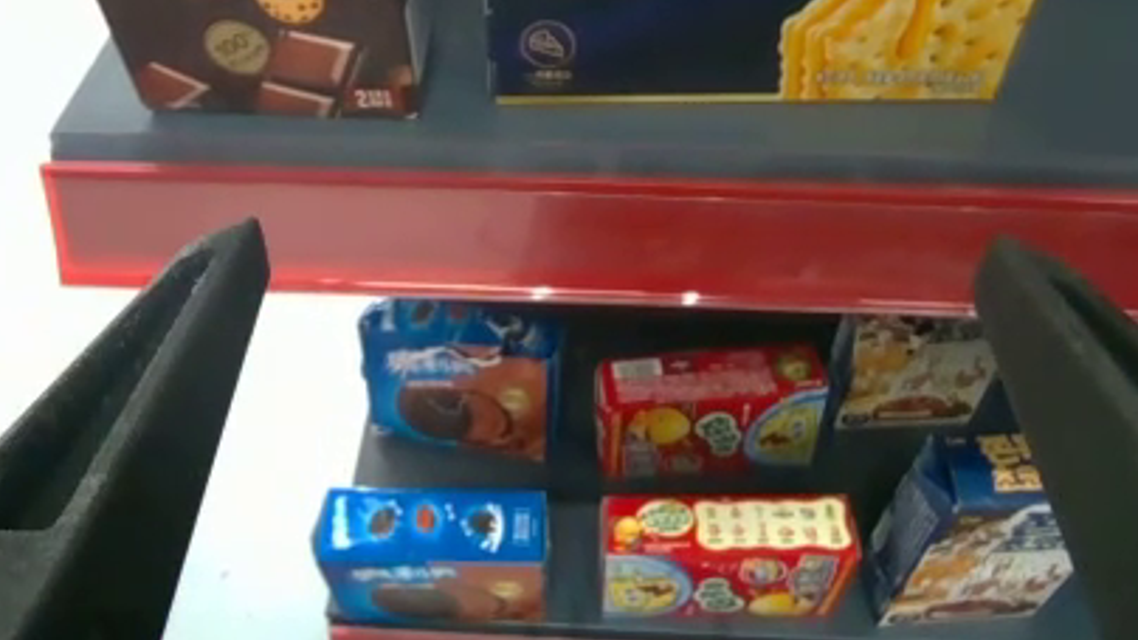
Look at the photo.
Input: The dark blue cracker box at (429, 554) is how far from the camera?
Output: around 53.3 cm
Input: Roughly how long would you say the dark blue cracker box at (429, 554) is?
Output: around 13.2 cm
